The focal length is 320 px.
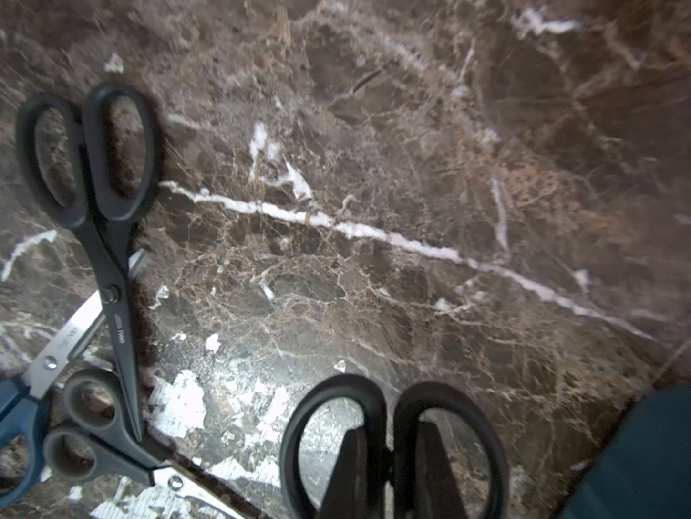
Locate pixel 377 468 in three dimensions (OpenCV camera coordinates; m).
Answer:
(0.008, 0.049, 0.079)

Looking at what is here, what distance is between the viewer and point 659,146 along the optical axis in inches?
5.65

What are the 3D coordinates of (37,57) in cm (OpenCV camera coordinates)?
(-16.3, -10.1, 19.2)

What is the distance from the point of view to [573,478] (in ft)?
0.521

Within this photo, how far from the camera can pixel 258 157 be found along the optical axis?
0.176 meters

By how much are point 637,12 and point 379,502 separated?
0.221 metres

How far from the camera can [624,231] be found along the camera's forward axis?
0.487 feet

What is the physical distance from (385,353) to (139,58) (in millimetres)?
195

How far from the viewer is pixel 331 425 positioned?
17.8cm

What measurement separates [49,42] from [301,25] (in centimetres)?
13.6

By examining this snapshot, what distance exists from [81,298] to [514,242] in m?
0.240

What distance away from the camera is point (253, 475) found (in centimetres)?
18.7

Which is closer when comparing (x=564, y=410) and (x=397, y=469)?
(x=397, y=469)

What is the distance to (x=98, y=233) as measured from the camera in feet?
0.602

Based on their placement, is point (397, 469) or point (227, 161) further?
point (227, 161)

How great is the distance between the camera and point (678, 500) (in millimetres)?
104

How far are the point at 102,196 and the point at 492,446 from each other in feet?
0.674

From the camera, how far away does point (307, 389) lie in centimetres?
17.9

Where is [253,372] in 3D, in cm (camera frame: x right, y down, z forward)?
(-5.0, 5.8, 18.3)

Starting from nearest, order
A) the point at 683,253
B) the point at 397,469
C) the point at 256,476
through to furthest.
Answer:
the point at 397,469, the point at 683,253, the point at 256,476

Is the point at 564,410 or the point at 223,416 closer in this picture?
the point at 564,410

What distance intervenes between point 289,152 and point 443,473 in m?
0.151

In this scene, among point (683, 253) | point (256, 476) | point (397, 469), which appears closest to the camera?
point (397, 469)
